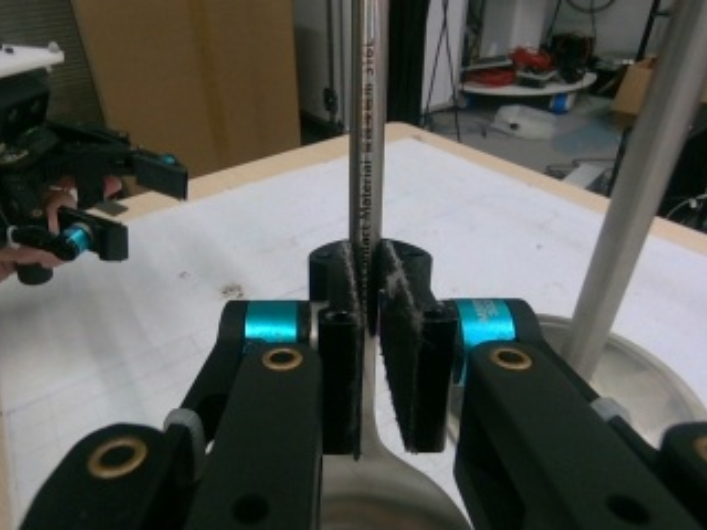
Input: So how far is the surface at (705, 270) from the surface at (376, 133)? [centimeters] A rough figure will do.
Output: That's roughly 40 centimeters.
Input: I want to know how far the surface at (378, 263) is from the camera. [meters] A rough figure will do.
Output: 0.10 meters or so.
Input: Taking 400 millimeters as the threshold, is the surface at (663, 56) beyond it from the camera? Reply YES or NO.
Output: NO
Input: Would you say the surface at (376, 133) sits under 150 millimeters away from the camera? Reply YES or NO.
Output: YES
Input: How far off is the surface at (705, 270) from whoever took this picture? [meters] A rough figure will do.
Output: Maybe 0.39 meters.
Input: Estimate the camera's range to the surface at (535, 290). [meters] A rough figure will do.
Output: About 0.38 meters.
